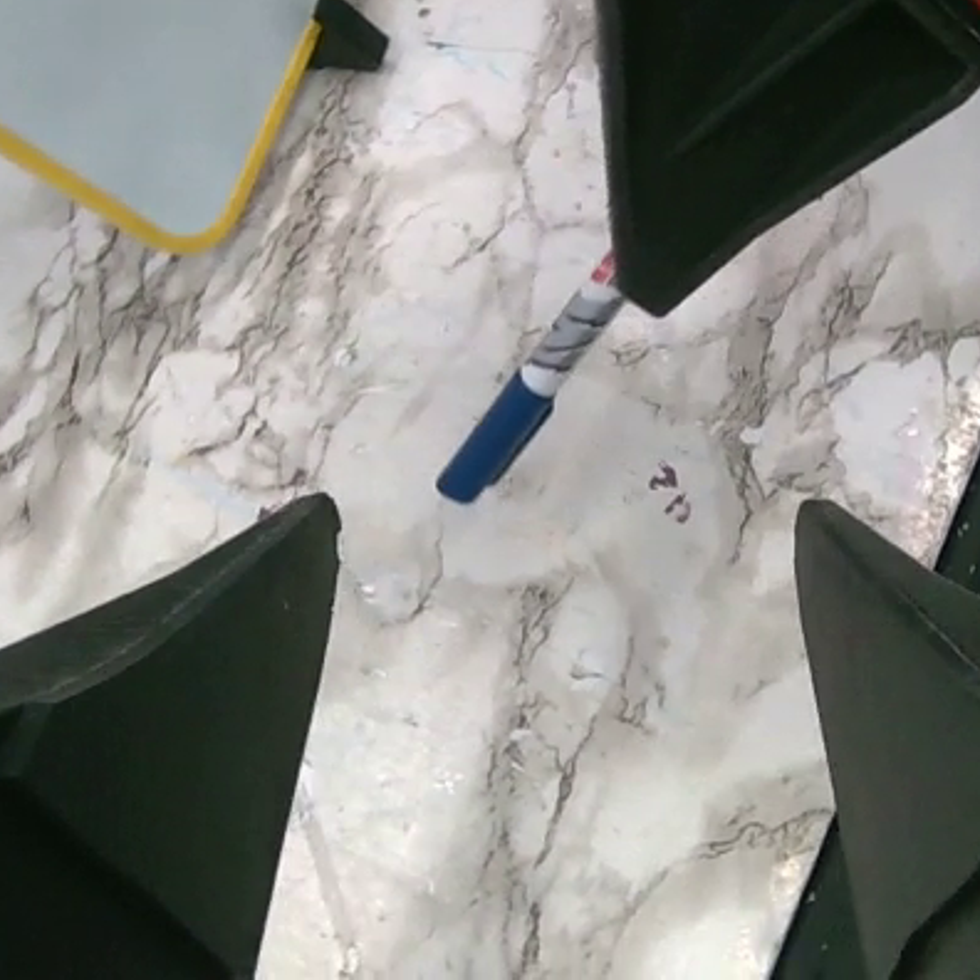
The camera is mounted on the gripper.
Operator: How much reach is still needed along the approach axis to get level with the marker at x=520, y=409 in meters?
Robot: 0.061 m.
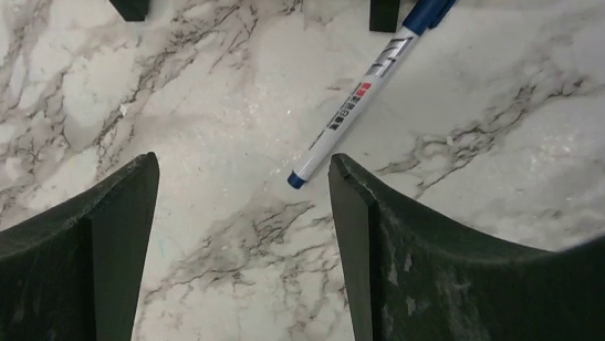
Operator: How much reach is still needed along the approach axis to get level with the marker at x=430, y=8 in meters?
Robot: 0.087 m.
